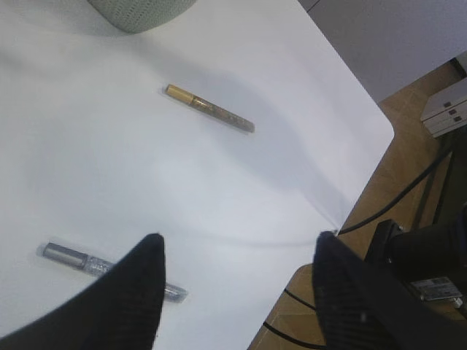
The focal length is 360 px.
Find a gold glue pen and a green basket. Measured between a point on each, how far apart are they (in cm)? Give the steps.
Gold glue pen: at (209, 109), depth ≈ 44.1 cm
Green basket: at (139, 11), depth ≈ 38.9 cm
Offset across the image ≈ 12.0 cm
Depth offset = 44.1 - 38.9 = 5.2 cm
Total distance = √(offset across the image² + depth offset²) = √(12.0² + 5.2²) = 13.1 cm
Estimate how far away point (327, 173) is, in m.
0.541
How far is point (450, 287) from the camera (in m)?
0.428
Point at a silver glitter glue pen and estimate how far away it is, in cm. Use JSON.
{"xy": [81, 259], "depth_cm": 29.3}
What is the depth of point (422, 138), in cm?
251.1
